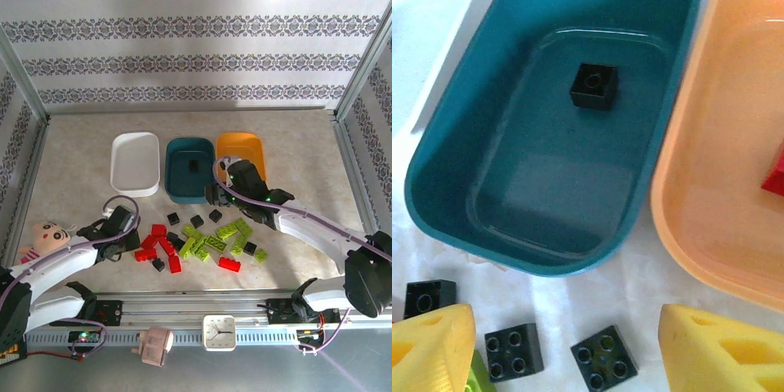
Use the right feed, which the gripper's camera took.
Relative to where the hand is now, is the teal tub at column 433, row 164 left or right?
=> left
Range to the teal tub at column 433, row 164? Answer in centimetres.
=> 24.1
